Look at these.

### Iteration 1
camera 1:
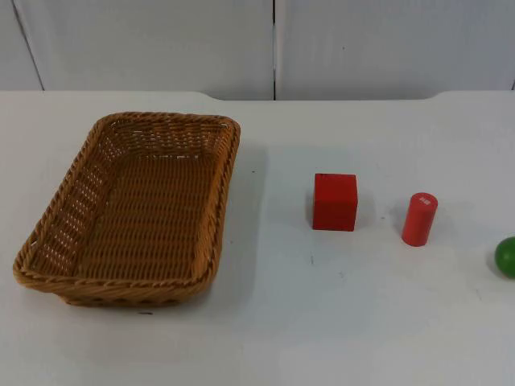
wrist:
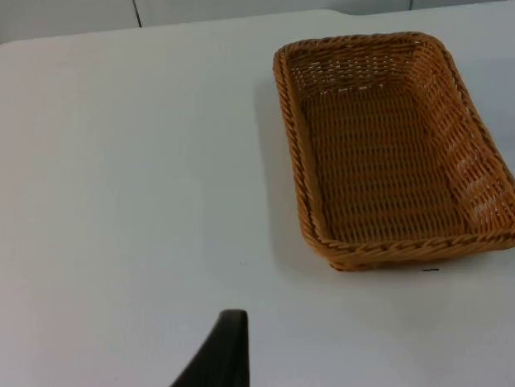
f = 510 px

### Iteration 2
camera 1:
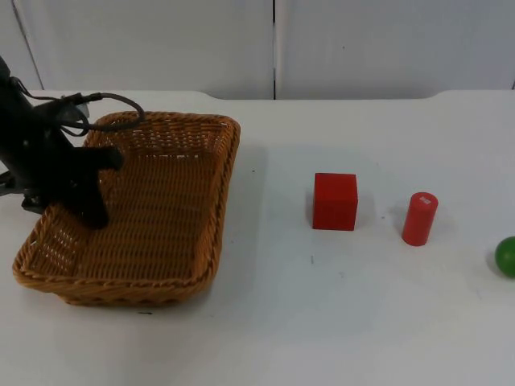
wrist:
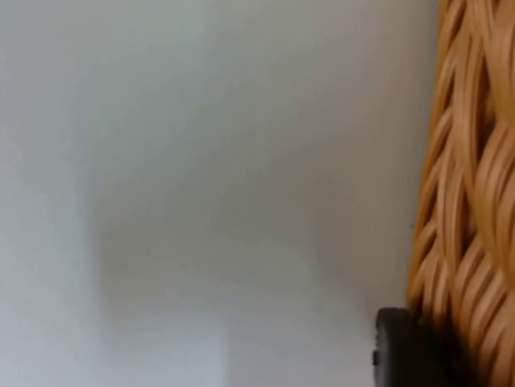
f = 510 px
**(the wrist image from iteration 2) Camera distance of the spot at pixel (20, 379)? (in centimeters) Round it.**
11

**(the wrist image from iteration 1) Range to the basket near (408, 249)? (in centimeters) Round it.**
40

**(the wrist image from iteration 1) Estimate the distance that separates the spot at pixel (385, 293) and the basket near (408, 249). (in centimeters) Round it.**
6

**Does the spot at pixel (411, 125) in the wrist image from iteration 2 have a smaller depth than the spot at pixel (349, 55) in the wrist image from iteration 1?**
Yes.

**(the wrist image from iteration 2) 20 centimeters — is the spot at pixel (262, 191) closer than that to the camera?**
Yes.

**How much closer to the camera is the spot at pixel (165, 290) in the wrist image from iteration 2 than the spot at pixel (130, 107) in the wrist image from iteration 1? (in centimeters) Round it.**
51

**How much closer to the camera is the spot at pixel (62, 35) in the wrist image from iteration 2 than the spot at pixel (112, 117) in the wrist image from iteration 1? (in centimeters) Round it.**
52

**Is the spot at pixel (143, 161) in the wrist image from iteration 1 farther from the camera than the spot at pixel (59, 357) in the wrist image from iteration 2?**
Yes.

